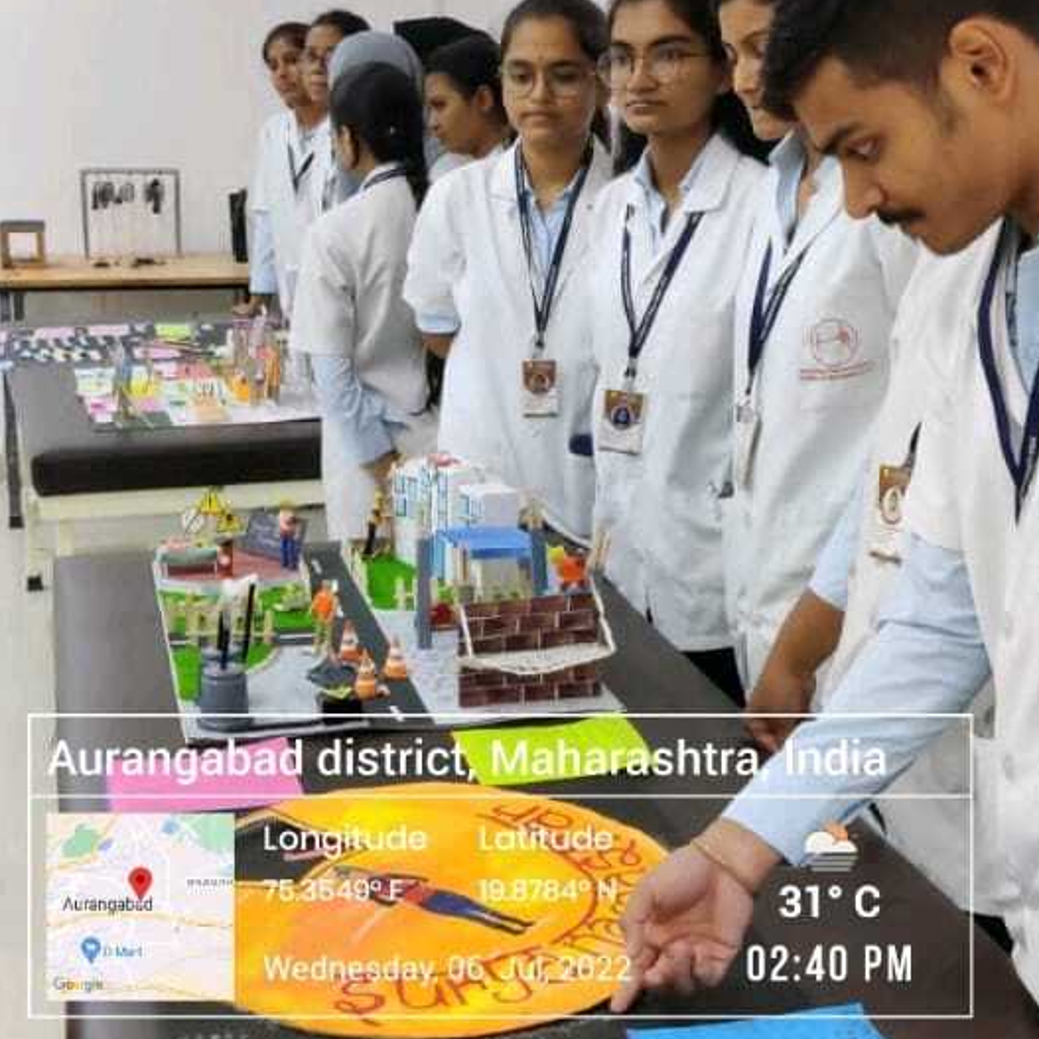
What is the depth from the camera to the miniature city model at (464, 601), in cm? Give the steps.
Edges: (355, 584), (596, 586)
Physical size across the view ≈ 24.9 cm
Apparent size = √((596 − 355)² + (586 − 584)²) = 241 px
Focal length ≈ 1750 px
Depth = focal length × physical size / apparent size = 1750 × 24.9 / 241 = 180.8 cm
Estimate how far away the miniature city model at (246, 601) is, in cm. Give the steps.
Edges: (214, 492), (246, 732)
Physical size across the view ≈ 26.7 cm
Apparent size = √((246 − 214)² + (732 − 492)²) = 242 px
Depth = focal length × physical size / apparent size = 1750 × 26.7 / 242 = 193.1 cm
